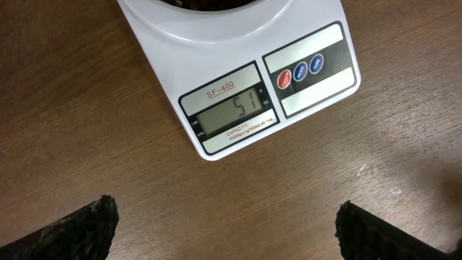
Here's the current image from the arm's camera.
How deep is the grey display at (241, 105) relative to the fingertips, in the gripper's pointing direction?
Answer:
11 centimeters ahead.
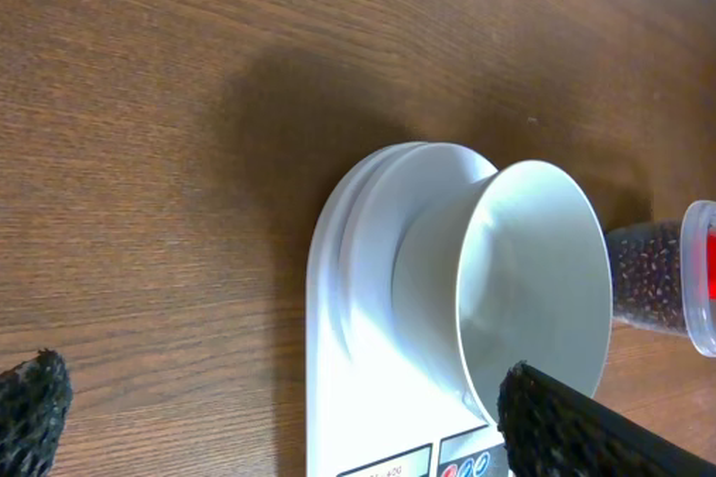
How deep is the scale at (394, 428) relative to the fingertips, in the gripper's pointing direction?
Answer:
9 centimeters ahead.
